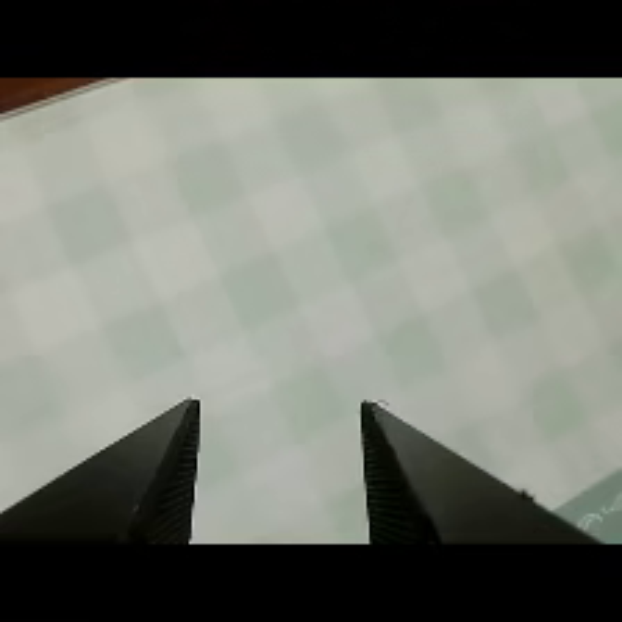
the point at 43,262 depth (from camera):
39.8 centimetres
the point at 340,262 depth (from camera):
43.9 centimetres
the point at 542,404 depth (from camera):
45.5 centimetres
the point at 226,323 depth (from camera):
41.7 centimetres
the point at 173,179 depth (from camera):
42.2 centimetres
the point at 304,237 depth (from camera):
43.6 centimetres
